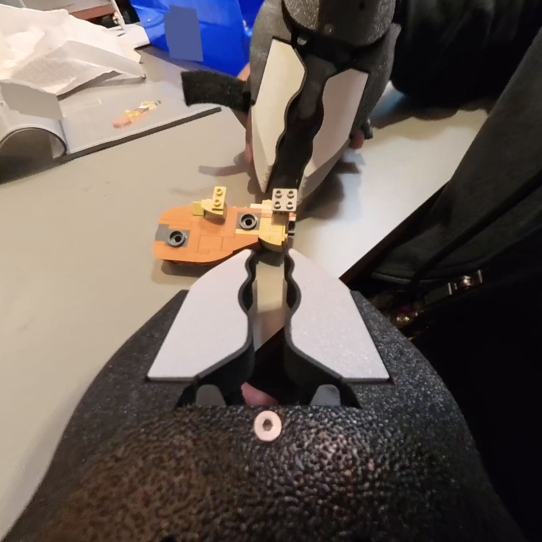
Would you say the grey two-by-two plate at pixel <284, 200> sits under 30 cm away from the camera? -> Yes.
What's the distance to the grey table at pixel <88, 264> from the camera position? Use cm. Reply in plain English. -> The camera is 17.5 cm from the grey table at pixel <88, 264>.
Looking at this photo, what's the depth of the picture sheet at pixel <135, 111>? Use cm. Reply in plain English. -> Looks like 29.1 cm.
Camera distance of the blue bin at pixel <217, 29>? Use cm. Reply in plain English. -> Looks like 30.7 cm.
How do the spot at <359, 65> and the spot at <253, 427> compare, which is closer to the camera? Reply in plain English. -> The spot at <253, 427>, I think.
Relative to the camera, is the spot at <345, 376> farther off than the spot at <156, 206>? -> No.
